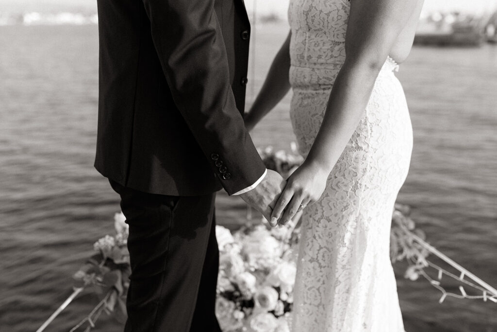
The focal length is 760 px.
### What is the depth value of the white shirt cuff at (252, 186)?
6.0 feet

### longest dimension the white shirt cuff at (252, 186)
0.3 feet

